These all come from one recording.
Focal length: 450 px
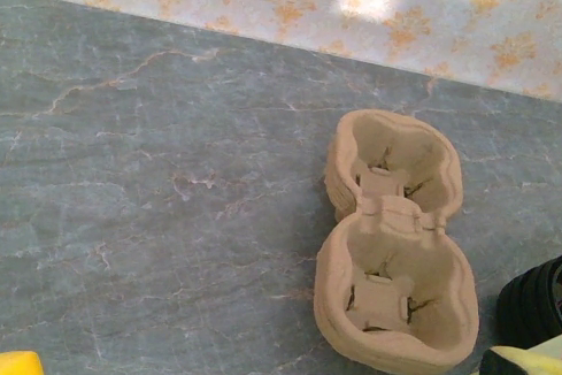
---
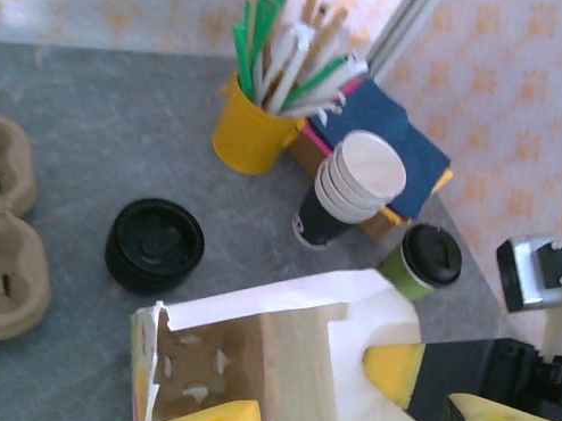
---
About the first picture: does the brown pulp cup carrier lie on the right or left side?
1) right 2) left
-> 1
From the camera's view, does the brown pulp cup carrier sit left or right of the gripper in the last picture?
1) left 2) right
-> 1
